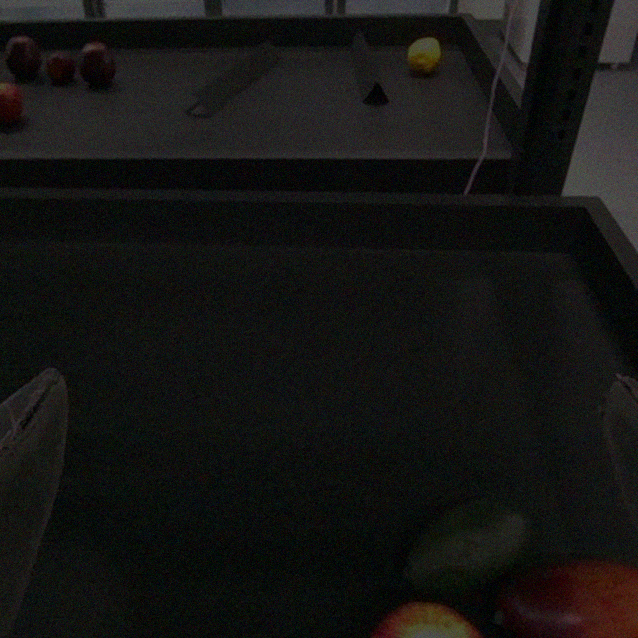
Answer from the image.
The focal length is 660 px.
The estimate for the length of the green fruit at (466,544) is 9.7 centimeters.
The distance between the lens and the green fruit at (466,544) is 46.0 centimeters.
